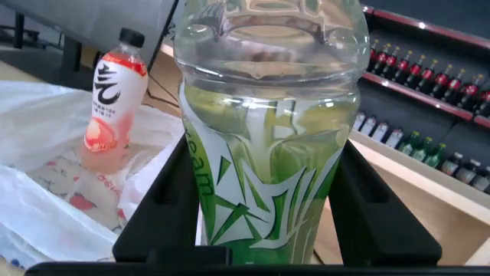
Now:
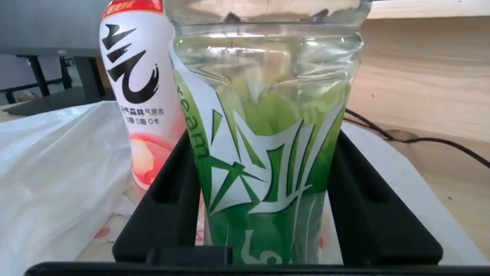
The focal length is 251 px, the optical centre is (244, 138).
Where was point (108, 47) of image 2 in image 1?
[99, 73]
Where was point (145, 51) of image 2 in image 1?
[117, 83]
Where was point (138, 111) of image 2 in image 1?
[101, 107]
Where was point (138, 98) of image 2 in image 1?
[105, 102]
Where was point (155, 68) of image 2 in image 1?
[119, 91]
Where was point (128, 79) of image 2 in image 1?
[103, 91]
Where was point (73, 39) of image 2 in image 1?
[72, 24]
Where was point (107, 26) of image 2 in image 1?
[103, 65]
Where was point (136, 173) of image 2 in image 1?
[86, 138]
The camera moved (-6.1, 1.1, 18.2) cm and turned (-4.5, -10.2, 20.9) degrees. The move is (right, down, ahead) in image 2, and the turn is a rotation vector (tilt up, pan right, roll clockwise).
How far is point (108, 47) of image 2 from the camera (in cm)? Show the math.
Same point in image 1: (99, 73)
Lens distortion: small
With the camera's turn undone = (99, 73) rotated by (4.5, 10.2, -20.9) degrees = (136, 103)
Disparity in y = 103 - 47 = 56 px
Pixels from centre = 103 - 138 = -35 px
Depth = (focal length * move down - pixels from centre * move ahead) / disparity = (251 * 1.1 - (-35) * 18.2) / 56 = (276.1 - (-637)) / 56 = 913.1 / 56 = 16.3 cm
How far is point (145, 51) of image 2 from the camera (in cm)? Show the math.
Same point in image 1: (117, 83)
Lens distortion: small
With the camera's turn undone = (117, 83) rotated by (4.5, 10.2, -20.9) degrees = (153, 106)
Disparity in y = 106 - 51 = 55 px
Pixels from centre = 106 - 138 = -32 px
Depth = (focal length * move down - pixels from centre * move ahead) / disparity = (251 * 1.1 - (-32) * 18.2) / 55 = (276.1 - (-582.4)) / 55 = 858.5 / 55 = 15.6 cm
